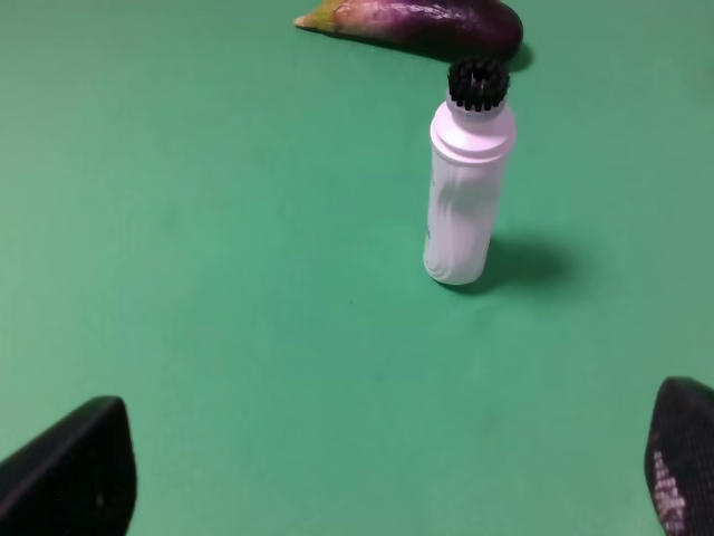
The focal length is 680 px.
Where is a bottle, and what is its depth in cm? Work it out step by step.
Position in the image: (472, 125)
Edge pixels: (432, 169), (503, 173)
Size in the image = sqrt((503 - 432)**2 + (173 - 169)**2) = 71 px
True size ~ 3.4 cm
Depth = focal length * true size / size in the image = 680 * 3.4 / 71 = 32.6 cm
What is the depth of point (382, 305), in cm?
40.1
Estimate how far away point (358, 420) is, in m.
0.360
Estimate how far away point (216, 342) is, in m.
0.390
